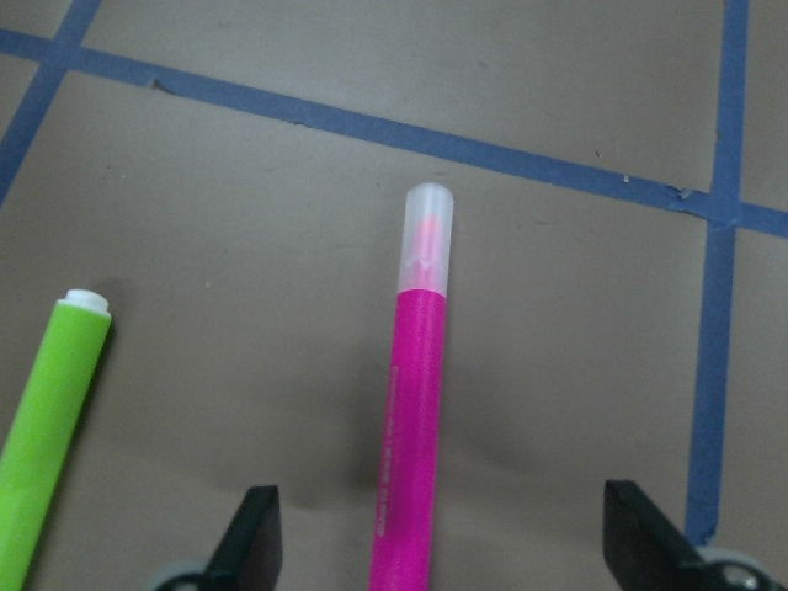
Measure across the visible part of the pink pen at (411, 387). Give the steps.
Physical size ≈ 1.5 cm
Endpoints: (390, 386), (440, 390)
Apparent size = √((440 - 390)² + (390 - 386)²) = 50 px
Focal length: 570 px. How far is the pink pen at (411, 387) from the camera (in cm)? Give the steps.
Depth = focal length × physical size / apparent size = 570 × 1.5 / 50 = 17.1 cm
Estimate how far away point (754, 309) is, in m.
0.19
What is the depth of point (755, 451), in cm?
17.3
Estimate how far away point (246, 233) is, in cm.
18.7
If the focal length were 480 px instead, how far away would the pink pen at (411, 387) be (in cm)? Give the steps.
Depth = focal length × physical size / apparent size = 480 × 1.5 / 50 = 14.4 cm
